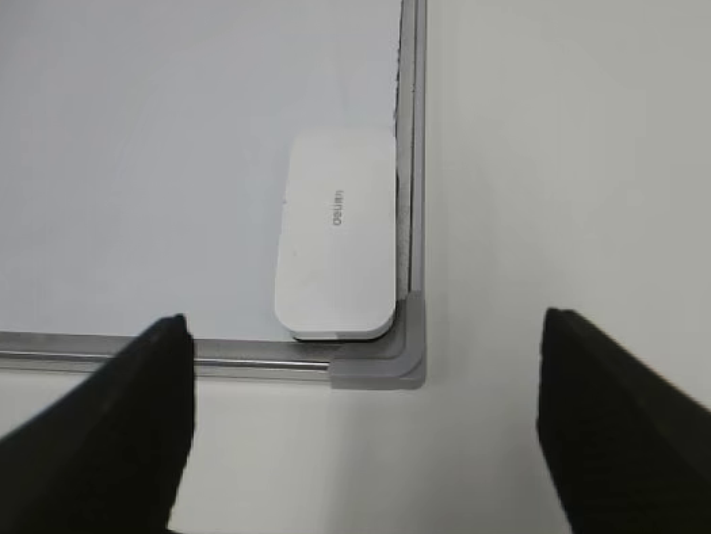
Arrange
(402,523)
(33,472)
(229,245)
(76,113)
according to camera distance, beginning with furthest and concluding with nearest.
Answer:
(76,113)
(229,245)
(402,523)
(33,472)

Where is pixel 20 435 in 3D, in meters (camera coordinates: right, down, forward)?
(-0.040, 0.020, 0.082)

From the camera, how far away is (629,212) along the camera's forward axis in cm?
38.4

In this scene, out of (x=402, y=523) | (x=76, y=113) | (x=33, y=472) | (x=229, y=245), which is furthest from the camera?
(x=76, y=113)

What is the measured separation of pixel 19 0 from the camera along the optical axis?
0.51m

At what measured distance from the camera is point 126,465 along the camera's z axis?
92 mm

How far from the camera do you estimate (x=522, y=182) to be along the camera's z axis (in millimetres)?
399

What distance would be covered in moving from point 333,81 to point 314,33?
0.05m

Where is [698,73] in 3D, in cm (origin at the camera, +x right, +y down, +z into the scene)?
(22.8, -12.9, 43.4)

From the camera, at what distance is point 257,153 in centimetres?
41.7

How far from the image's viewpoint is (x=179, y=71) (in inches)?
18.02

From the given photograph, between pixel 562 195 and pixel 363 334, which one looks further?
pixel 562 195

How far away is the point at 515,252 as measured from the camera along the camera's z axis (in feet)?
1.23

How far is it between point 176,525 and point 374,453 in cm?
9.5

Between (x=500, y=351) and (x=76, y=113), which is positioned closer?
(x=500, y=351)

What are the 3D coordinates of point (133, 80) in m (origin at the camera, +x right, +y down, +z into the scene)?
(-0.153, -0.128, 0.456)

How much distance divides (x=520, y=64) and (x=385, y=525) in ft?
1.00

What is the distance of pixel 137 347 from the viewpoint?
10.4 cm

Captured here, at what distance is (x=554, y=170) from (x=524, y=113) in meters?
0.05

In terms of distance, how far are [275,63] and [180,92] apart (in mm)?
68

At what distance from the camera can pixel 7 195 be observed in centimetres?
41.2

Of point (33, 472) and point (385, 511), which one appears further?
point (385, 511)

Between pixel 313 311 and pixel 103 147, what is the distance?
7.81 inches
